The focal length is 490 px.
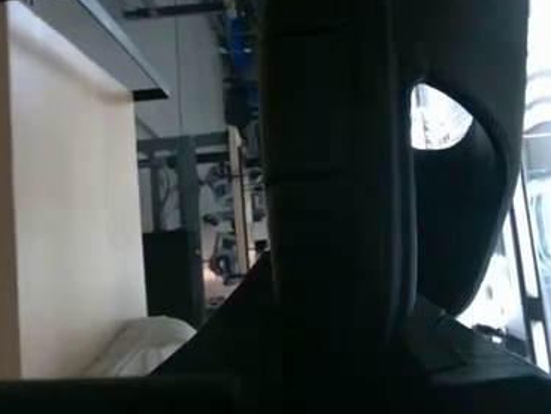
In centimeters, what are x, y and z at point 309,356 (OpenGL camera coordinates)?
(0.5, -2.3, -7.5)

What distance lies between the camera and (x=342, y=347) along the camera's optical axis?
74 millimetres

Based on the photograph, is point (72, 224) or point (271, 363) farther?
point (72, 224)

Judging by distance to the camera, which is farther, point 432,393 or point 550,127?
point 550,127

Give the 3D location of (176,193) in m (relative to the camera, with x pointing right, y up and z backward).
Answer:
(-0.676, 0.095, -3.359)

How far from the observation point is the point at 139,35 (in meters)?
3.574

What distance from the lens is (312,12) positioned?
0.070m

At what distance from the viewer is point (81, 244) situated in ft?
1.024

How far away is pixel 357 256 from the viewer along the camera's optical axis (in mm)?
72

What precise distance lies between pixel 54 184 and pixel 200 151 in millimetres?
3077

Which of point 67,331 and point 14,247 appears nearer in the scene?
point 14,247

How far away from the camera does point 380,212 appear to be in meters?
0.071

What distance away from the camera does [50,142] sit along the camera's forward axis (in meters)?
0.279

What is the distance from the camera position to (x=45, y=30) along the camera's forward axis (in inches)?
10.70

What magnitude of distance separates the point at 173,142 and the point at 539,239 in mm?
2347

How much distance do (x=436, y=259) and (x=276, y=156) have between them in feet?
0.266

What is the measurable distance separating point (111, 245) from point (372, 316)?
31.7cm
